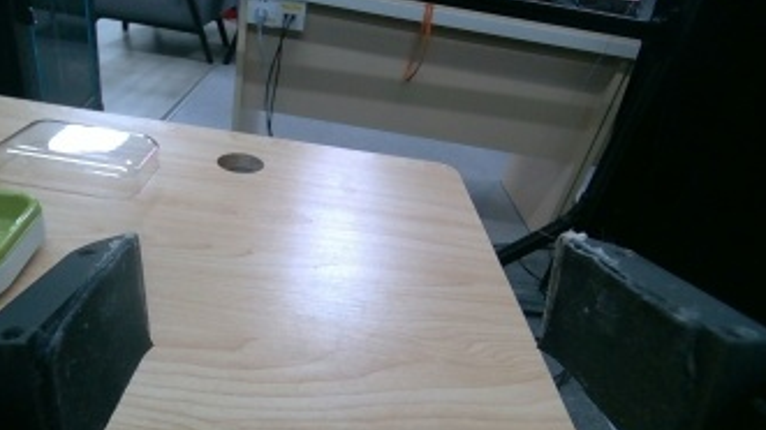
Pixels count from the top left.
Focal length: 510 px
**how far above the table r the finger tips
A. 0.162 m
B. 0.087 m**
A.

